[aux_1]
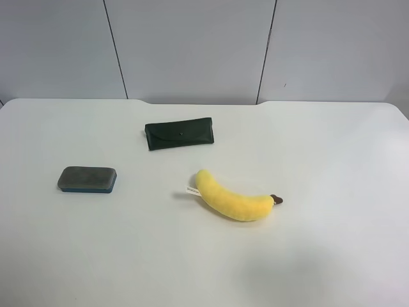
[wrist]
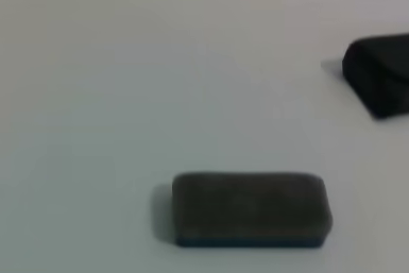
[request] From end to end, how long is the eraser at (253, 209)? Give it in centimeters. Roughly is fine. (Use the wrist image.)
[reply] 11 cm.
